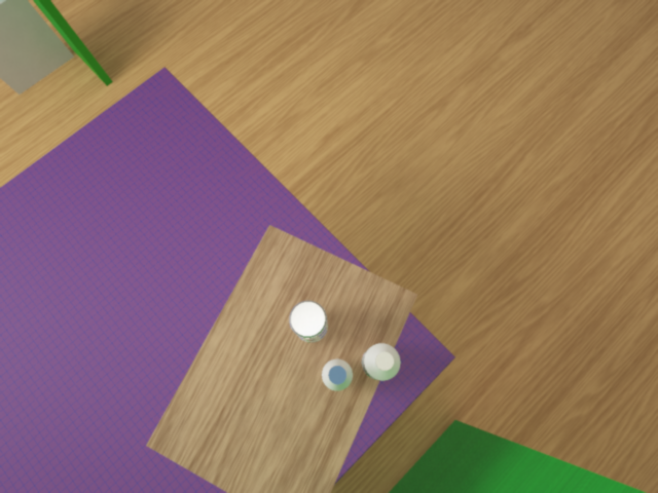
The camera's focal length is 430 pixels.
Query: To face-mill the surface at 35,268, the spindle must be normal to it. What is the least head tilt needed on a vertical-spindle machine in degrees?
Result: 0
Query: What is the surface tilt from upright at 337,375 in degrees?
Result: 90
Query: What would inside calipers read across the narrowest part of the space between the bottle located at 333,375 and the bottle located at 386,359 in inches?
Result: 1
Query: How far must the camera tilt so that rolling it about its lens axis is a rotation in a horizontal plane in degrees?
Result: 16
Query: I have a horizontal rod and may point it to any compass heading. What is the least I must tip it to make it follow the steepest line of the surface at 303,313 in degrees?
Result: 0
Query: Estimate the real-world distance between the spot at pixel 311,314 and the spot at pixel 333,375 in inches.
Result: 4
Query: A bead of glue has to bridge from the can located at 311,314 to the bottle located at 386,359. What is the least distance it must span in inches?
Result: 3
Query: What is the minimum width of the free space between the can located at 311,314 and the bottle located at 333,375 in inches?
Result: 2
